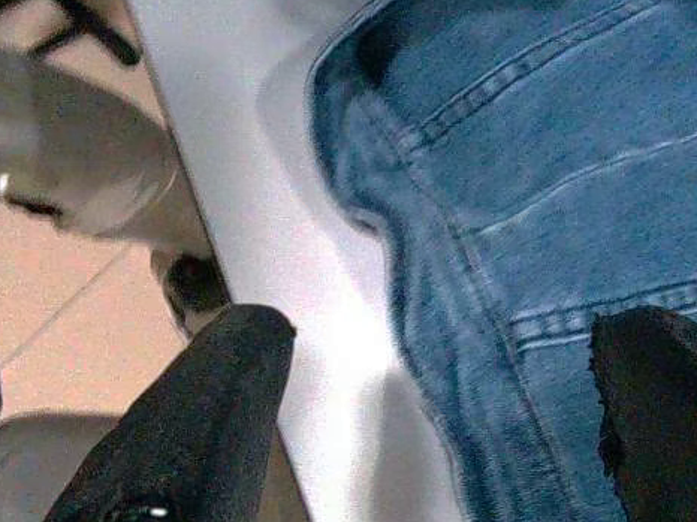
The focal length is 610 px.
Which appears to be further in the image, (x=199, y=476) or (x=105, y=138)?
(x=105, y=138)

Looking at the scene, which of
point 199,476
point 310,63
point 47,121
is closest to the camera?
point 199,476

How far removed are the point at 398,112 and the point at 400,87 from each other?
10 mm

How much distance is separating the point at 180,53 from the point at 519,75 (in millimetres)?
119

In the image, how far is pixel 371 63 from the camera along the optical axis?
0.216 meters

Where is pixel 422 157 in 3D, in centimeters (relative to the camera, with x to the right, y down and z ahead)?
(2.5, -3.4, 20.0)

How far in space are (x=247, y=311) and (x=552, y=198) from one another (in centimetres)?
12.4

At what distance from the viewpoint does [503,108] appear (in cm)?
20.3

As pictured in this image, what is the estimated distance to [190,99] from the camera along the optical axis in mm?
207

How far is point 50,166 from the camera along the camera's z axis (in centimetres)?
43.7

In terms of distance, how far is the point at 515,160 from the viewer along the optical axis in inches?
7.69

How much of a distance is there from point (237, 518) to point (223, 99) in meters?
0.161

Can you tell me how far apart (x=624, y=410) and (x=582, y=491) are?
74 mm

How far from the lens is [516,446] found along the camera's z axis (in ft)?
0.518

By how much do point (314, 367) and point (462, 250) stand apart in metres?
0.057

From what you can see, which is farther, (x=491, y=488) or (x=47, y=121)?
(x=47, y=121)

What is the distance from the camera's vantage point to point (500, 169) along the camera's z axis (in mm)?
195

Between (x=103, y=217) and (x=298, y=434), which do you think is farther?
(x=103, y=217)

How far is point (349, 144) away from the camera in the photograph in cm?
20.3

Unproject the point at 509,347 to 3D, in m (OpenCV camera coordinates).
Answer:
(0.046, 0.025, 0.169)

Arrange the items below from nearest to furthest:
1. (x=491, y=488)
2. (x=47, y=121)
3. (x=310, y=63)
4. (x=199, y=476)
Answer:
(x=199, y=476) < (x=491, y=488) < (x=310, y=63) < (x=47, y=121)

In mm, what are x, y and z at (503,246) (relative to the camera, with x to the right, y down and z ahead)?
(48, -5, 182)

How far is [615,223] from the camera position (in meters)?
0.180
